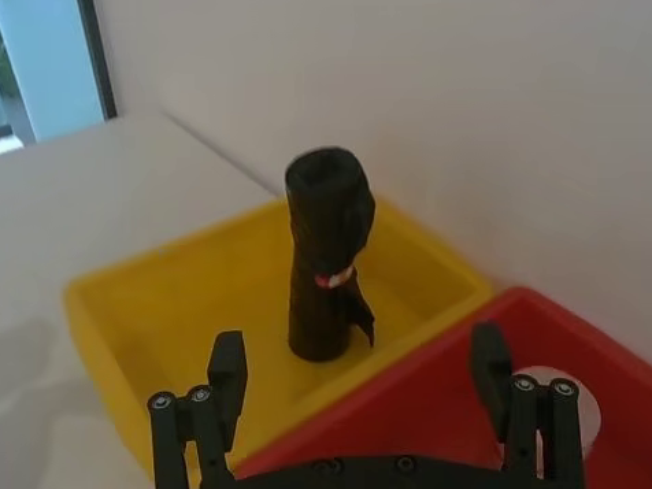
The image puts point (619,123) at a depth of 28.4 cm.
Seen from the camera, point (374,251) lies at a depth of 44.9 cm.
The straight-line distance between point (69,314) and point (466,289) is 26.2 cm.
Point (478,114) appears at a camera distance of 34.9 cm.
